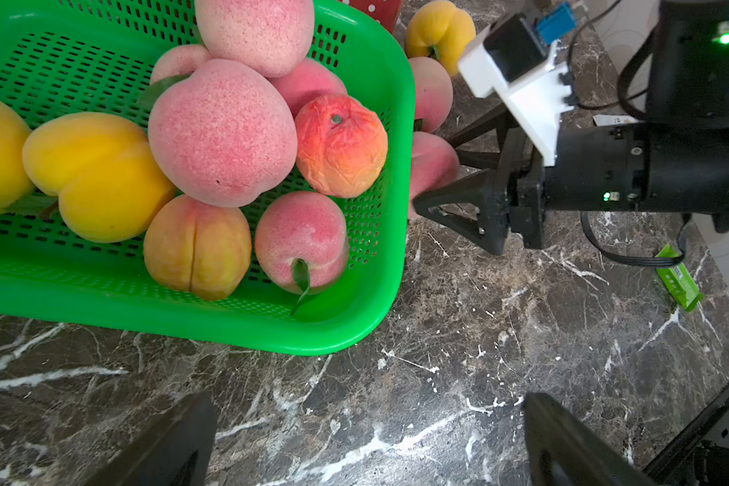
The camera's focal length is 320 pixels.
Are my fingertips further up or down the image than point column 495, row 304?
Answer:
down
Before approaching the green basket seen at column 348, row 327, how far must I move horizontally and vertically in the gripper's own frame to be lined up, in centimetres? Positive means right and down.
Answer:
(-1.1, 5.8)
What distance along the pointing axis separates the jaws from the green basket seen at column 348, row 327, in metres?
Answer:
0.093
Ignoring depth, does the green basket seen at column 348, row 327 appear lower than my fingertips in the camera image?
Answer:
no
